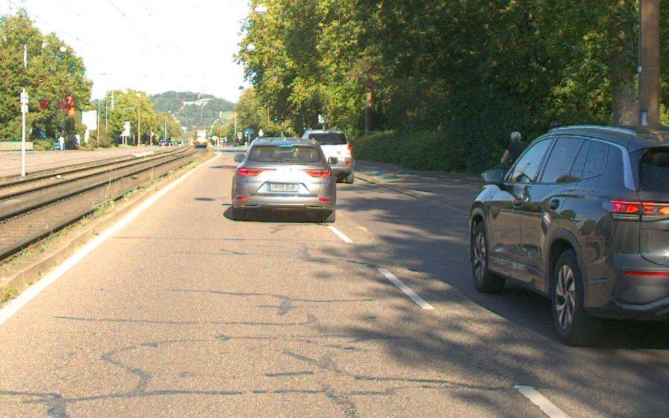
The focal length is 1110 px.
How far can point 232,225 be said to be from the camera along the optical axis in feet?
62.6

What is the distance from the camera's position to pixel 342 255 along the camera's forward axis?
14504 millimetres

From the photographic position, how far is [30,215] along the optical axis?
23683 millimetres

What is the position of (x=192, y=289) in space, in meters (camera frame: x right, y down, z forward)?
(-1.43, 0.77, 11.07)

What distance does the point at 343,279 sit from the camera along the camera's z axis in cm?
1215

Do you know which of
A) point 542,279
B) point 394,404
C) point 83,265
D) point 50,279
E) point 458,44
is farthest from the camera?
point 458,44

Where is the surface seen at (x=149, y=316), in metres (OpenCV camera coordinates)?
(-1.57, 0.87, 9.39)

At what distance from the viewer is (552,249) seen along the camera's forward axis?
9.18m

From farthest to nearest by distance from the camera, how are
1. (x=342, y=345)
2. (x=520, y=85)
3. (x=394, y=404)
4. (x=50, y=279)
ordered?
(x=520, y=85) > (x=50, y=279) > (x=342, y=345) > (x=394, y=404)

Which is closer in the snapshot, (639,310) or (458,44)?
(639,310)

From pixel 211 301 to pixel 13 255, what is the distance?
5888 mm

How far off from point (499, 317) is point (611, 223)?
2.32 metres

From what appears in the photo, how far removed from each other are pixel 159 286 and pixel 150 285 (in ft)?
0.45

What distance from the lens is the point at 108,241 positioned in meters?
15.6

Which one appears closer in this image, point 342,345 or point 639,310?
point 639,310

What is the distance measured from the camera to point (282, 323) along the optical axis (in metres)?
9.32

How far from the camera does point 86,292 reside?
1071 centimetres

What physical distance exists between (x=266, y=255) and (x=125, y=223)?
5.55 meters

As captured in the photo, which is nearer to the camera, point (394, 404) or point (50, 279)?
point (394, 404)

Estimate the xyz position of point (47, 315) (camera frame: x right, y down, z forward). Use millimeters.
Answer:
(-2435, 863, 9329)

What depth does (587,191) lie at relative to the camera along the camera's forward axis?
863cm

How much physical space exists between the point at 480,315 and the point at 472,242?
7071 millimetres

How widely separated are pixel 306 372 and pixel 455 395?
1.01 m
